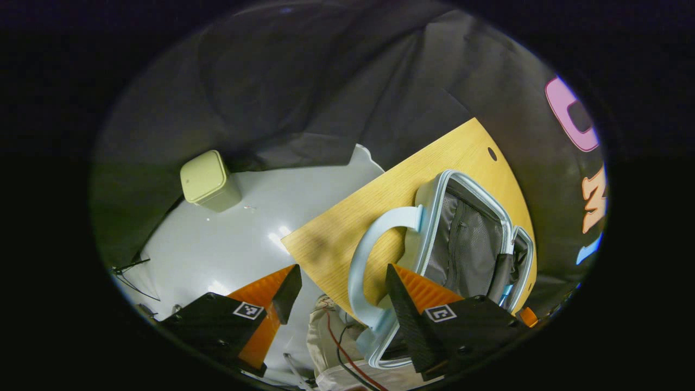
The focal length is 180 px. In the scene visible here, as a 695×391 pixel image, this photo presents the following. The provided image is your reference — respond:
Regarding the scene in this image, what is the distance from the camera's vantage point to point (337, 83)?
0.469 meters

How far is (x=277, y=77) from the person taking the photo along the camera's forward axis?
29.1cm

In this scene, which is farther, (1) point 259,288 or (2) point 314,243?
(2) point 314,243

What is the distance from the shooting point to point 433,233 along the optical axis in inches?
5.46

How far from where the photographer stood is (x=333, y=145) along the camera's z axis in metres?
0.799

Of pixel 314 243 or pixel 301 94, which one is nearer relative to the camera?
pixel 314 243

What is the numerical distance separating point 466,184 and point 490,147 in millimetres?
431

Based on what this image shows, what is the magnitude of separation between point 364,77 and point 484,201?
1.953 feet

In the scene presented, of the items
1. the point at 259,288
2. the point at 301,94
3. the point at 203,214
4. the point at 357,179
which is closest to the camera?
the point at 259,288

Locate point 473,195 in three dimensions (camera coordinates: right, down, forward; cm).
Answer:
(17.8, -0.5, 20.1)

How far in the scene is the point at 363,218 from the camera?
18.8 cm

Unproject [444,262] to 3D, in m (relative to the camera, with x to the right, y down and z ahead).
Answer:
(0.108, 0.081, 0.162)

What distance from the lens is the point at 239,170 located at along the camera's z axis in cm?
67.3

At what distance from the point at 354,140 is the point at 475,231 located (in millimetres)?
757

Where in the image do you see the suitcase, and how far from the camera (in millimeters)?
[468, 183], 189 millimeters

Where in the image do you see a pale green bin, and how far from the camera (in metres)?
[209,182], 0.427 metres

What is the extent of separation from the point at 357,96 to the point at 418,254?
2.206 ft

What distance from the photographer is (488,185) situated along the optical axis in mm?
324

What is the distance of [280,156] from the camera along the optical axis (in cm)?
70.6

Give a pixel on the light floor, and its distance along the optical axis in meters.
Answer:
(260, 239), 0.693 meters
